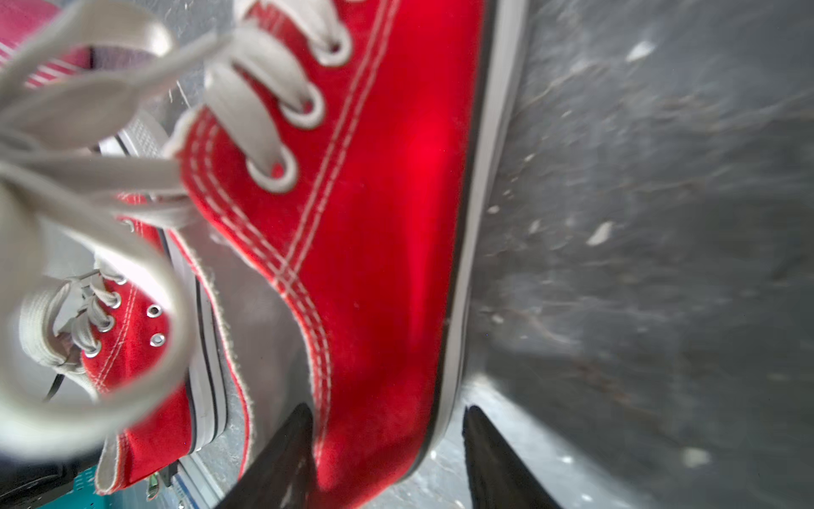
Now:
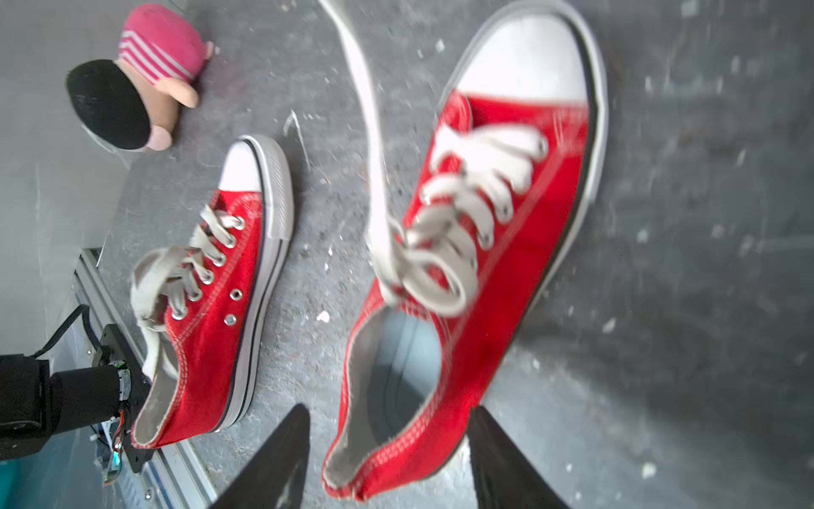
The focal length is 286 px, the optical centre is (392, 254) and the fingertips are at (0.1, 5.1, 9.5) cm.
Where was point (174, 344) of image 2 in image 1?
[96, 384]
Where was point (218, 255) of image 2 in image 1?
[117, 272]
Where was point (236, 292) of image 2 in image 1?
[152, 307]
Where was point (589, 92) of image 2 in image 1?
out of view
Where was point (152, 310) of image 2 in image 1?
[65, 354]
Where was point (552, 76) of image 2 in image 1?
out of view
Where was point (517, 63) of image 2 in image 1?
out of view
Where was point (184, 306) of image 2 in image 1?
[93, 340]
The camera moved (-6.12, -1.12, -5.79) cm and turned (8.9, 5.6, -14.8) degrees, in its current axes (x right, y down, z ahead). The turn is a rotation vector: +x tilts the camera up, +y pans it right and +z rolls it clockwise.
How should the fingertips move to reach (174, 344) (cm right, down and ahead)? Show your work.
In image 1: (96, 384)
Lens distortion: small
Without the rotation = (96, 384) rotated by (-8.9, -5.6, 14.8) degrees = (-30, 359)
Shift in x = -30 - 174 = -204 px
Pixels from centre = -30 - 392 = -422 px
Depth = (focal length × move right - pixels from centre × move ahead) / shift = (286 × (-6.12) - (-422) × (-5.79)) / (-204) = (-1750.32 - 2443.38) / (-204) = -4193.7 / (-204) = 20.6 cm
Right of the camera ≈ -15.7 cm
Down from the camera ≈ 6.0 cm
From the fingertips = (right, down, depth) - fingertips = (-15.7, 6.0, 20.6) - (0.1, 5.1, 9.5) = (-15.8, 0.9, 11.1) cm
Would closing now pinch that exact spot? no
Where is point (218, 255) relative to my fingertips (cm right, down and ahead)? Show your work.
In image 1: (117, 272)
Lens distortion: small
Without the rotation = (117, 272) rotated by (-8.9, -5.6, 14.8) degrees = (56, 238)
Shift in x = 56 - 218 = -162 px
Pixels from centre = 56 - 392 = -336 px
Depth = (focal length × move right - pixels from centre × move ahead) / shift = (286 × (-6.12) - (-336) × (-5.79)) / (-162) = (-1750.32 - 1945.44) / (-162) = -3695.76 / (-162) = 22.8 cm
Right of the camera = (x - centre x) × depth / focal length = (218 - 392) × 22.8 / 286 = -13.9 cm
Down from the camera = (y - centre y) × depth / focal length = (255 - 254) × 22.8 / 286 = 0.1 cm
From the fingertips = (right, down, depth) - fingertips = (-13.9, 0.1, 22.8) - (0.1, 5.1, 9.5) = (-14.0, -5.0, 13.3) cm
Would closing now pinch that exact spot? no
